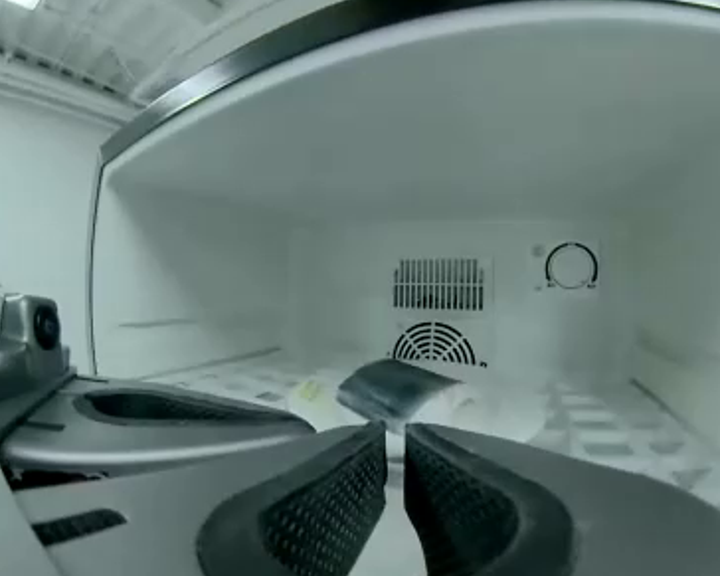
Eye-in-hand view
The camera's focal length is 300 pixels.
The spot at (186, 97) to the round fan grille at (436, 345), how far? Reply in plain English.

The distance from the spot at (186, 97) to the round fan grille at (436, 345) is 27.6 centimeters.

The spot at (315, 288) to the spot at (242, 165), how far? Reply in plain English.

The distance from the spot at (315, 288) to the spot at (242, 165) is 18.1 centimeters.

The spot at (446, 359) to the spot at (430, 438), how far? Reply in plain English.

The distance from the spot at (446, 359) to the spot at (430, 438) is 20.6 centimeters.

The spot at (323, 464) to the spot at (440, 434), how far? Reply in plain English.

The distance from the spot at (323, 464) to the spot at (440, 434) is 3.8 centimeters.

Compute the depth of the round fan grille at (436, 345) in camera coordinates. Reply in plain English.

By my estimate, the round fan grille at (436, 345) is 28.7 centimeters from the camera.

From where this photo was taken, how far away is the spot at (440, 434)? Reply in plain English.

The spot at (440, 434) is at a depth of 8.8 centimeters.

